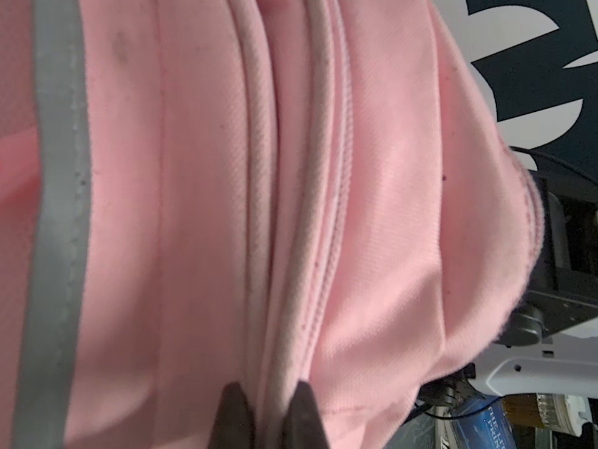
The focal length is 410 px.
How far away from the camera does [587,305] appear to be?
0.194 meters

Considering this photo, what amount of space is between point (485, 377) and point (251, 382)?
35.4cm

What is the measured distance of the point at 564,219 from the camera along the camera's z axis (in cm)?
21.1

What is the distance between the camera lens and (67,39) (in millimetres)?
66

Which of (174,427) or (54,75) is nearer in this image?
(54,75)

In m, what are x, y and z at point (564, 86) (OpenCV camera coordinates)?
(0.327, -0.163, 0.528)

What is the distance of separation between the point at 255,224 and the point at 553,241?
0.559 feet

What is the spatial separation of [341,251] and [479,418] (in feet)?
2.458

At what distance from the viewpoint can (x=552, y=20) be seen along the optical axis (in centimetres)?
47.7

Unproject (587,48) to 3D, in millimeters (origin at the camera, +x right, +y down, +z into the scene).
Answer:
(330, -192, 487)

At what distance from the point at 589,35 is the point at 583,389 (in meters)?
0.359

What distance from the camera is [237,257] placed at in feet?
0.295

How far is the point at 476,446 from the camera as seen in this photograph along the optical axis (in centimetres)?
70.3

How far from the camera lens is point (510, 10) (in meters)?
0.482

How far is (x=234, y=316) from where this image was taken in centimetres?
9.2

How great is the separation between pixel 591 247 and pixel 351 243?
159 mm

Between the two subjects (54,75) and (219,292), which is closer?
(54,75)

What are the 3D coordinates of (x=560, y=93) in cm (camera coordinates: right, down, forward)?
(32.6, -15.7, 53.4)

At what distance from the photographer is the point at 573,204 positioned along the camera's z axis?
21.4 cm
